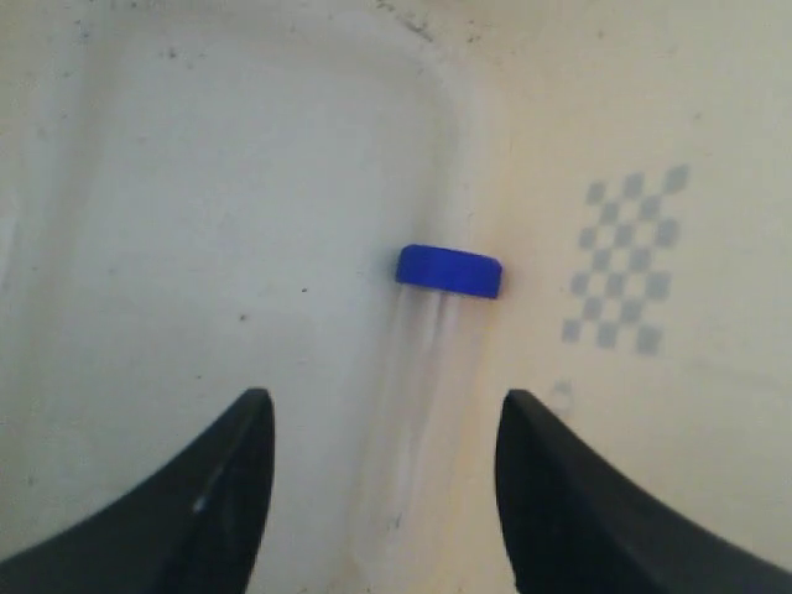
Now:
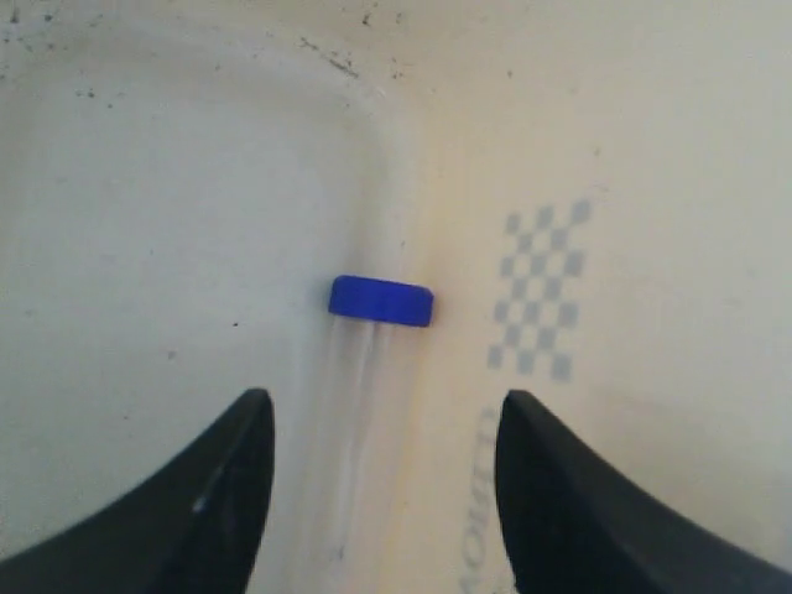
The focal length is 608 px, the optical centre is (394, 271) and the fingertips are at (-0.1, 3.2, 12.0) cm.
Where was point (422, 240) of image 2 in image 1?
[492, 209]
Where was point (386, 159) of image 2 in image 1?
[457, 125]
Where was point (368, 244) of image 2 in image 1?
[436, 212]
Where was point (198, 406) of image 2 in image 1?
[266, 371]
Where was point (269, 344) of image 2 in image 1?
[335, 312]
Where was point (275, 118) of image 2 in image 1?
[348, 81]
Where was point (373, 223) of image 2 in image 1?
[441, 191]
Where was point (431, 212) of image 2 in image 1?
[503, 180]
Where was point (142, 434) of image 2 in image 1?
[214, 395]
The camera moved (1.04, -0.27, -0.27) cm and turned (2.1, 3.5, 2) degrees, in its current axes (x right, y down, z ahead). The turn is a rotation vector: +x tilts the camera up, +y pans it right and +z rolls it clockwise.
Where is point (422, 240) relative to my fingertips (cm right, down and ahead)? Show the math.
Match in image 1: (492, 209)
Lens distortion: small
Without the rotation = (492, 209) rotated by (-2.1, -3.5, -2) degrees = (452, 229)
Shift in x = 452 - 422 = 30 px
Pixels from centre = 452 - 394 = 58 px
Depth = (focal length * move right - pixels from centre * move ahead) / shift = (608 * 1.04 - 58 * (-0.27)) / 30 = (632.32 - (-15.66)) / 30 = 647.98 / 30 = 21.6 cm
Right of the camera = (x - centre x) * depth / focal length = (422 - 394) * 21.6 / 608 = 1.0 cm
Down from the camera = (y - centre y) * depth / focal length = (240 - 271) * 21.6 / 608 = -1.1 cm
From the fingertips = (right, down, depth) - fingertips = (1.0, -1.1, 21.6) - (-0.1, 3.2, 12.0) = (1.1, -4.3, 9.6) cm
Between the fingers? no
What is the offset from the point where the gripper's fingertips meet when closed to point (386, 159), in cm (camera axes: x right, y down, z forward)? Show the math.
Match in image 1: (457, 125)
Lens distortion: small
Without the rotation = (457, 125) rotated by (-2.1, -3.5, -2) degrees = (415, 147)
Shift in x = 415 - 386 = 29 px
Pixels from centre = 415 - 394 = 21 px
Depth = (focal length * move right - pixels from centre * move ahead) / shift = (608 * 1.04 - 21 * (-0.27)) / 29 = (632.32 - (-5.67)) / 29 = 637.99 / 29 = 22.0 cm
Right of the camera = (x - centre x) * depth / focal length = (386 - 394) * 22.0 / 608 = -0.3 cm
Down from the camera = (y - centre y) * depth / focal length = (159 - 271) * 22.0 / 608 = -4.1 cm
From the fingertips = (right, down, depth) - fingertips = (-0.3, -4.1, 22.0) - (-0.1, 3.2, 12.0) = (-0.2, -7.3, 10.0) cm
Between the fingers? no
